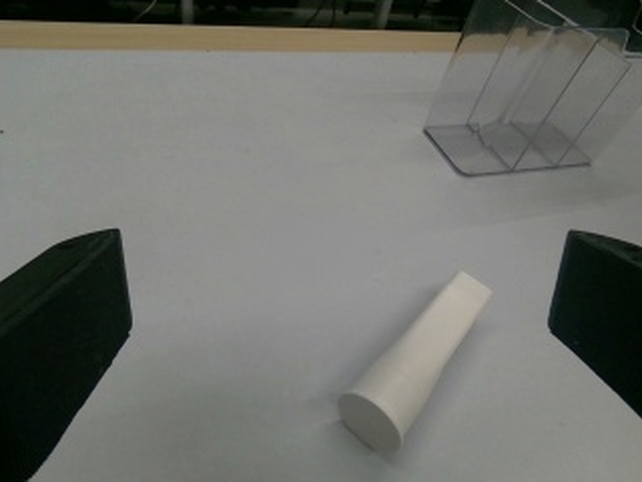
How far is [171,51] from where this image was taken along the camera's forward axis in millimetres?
339

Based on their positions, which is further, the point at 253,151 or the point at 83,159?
the point at 253,151

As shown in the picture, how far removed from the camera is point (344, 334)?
0.197m

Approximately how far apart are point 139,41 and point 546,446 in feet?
1.341

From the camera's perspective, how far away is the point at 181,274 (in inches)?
7.94

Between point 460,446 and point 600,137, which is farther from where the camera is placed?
point 600,137

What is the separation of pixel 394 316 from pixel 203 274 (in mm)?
93

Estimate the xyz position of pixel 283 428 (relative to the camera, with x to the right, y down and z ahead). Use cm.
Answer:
(-1.4, 7.1, 16.4)

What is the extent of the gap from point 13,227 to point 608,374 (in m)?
0.233

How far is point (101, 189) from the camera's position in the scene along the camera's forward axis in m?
0.227

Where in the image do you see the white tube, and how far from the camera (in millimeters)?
[418, 360], 168 millimeters

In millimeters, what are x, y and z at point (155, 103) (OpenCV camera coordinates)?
(-111, -92, 288)

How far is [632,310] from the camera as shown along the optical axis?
0.239 feet

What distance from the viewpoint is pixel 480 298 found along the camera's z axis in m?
0.199

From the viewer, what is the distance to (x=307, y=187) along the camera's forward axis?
0.260 metres

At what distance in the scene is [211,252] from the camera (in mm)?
214

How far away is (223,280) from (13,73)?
217mm

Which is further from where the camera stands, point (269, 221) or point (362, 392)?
point (269, 221)
